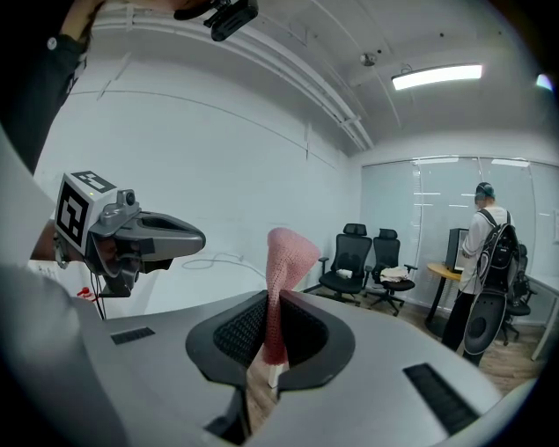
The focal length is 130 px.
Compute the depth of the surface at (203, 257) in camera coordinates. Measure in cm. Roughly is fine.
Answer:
Maybe 95 cm.
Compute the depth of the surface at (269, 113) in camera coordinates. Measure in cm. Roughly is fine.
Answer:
Maybe 134 cm.
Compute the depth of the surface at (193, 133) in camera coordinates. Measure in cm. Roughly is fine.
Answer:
Maybe 90 cm.
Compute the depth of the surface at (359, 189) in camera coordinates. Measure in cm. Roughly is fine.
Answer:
Maybe 246 cm.
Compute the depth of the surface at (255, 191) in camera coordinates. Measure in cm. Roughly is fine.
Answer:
Maybe 133 cm.
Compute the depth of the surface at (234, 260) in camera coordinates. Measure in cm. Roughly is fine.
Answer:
Maybe 97 cm.
